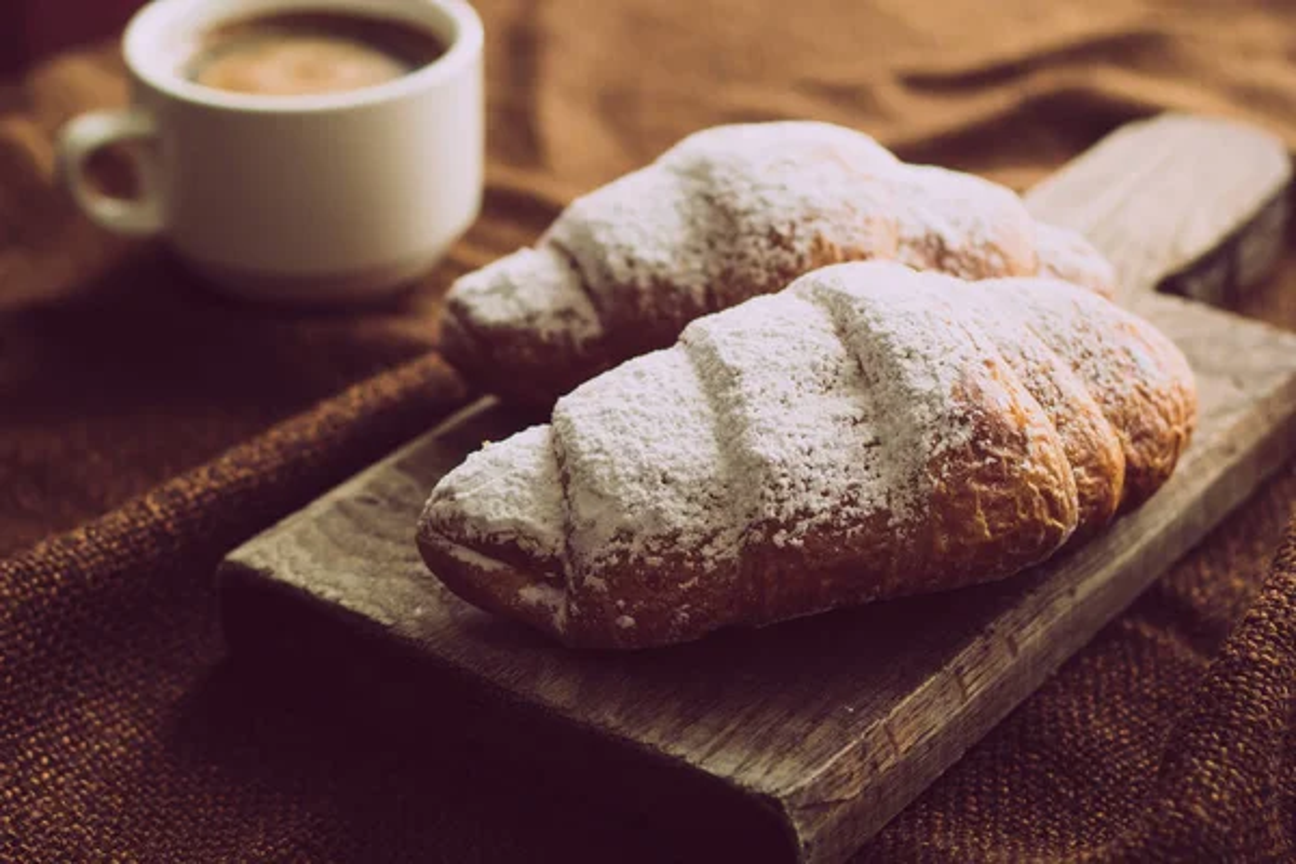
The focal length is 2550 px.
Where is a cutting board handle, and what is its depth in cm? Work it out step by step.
Location: (1178, 206)
Endpoints: (1027, 195), (1288, 212)
Span in pixels = sqrt((1288 - 1027)^2 + (212 - 195)^2) = 262 px
Actual span ≈ 6.2 cm
Depth = focal length * actual span / span in pixels = 2550 * 6.2 / 262 = 60.3 cm
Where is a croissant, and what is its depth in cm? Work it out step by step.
Location: (815, 456)
Endpoints: (420, 547), (1184, 372)
Span in pixels = sqrt((1184 - 420)^2 + (547 - 372)^2) = 784 px
Actual span ≈ 13.8 cm
Depth = focal length * actual span / span in pixels = 2550 * 13.8 / 784 = 44.9 cm
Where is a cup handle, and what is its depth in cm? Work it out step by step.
Location: (104, 204)
Endpoints: (89, 113), (137, 236)
Span in pixels = sqrt((137 - 89)^2 + (236 - 113)^2) = 132 px
Actual span ≈ 3.1 cm
Depth = focal length * actual span / span in pixels = 2550 * 3.1 / 132 = 59.9 cm
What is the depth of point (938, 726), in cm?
45.4
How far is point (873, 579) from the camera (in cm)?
45.0
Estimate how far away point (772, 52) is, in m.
0.716
